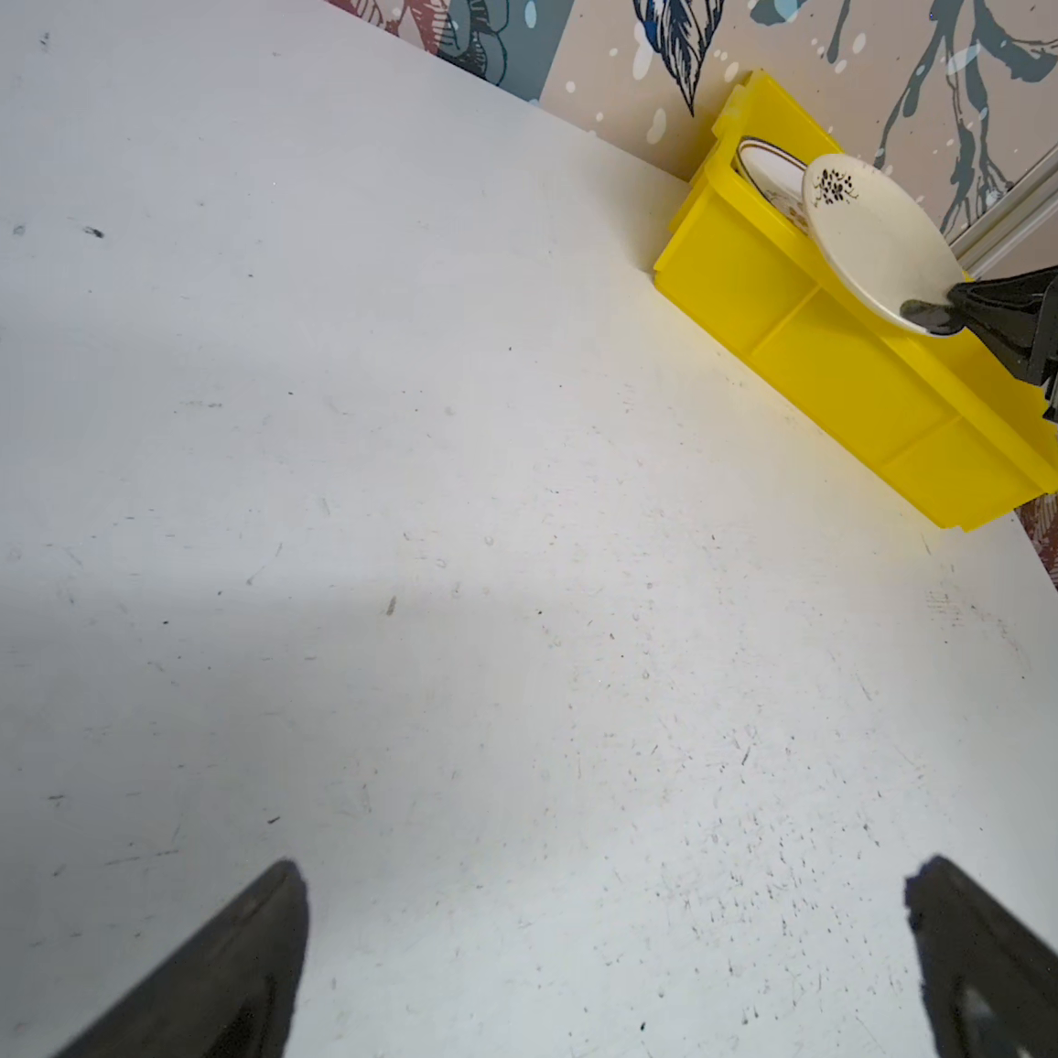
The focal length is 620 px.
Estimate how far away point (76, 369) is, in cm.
22.9
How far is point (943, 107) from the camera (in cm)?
62.5
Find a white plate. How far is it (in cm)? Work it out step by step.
Location: (876, 234)
Edges: (807, 171), (942, 305)
Size in pixels = sqrt((942 - 807)^2 + (305 - 171)^2) = 190 px
Actual size: about 13.5 cm
Depth = focal length * actual size / size in pixels = 620 * 13.5 / 190 = 44.1 cm
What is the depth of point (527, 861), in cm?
23.6
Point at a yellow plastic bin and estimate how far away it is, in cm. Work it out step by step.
Location: (912, 398)
Edges: (700, 167), (1026, 501)
Size in pixels = sqrt((1026 - 700)^2 + (501 - 167)^2) = 467 px
Actual size: about 35.6 cm
Depth = focal length * actual size / size in pixels = 620 * 35.6 / 467 = 47.3 cm
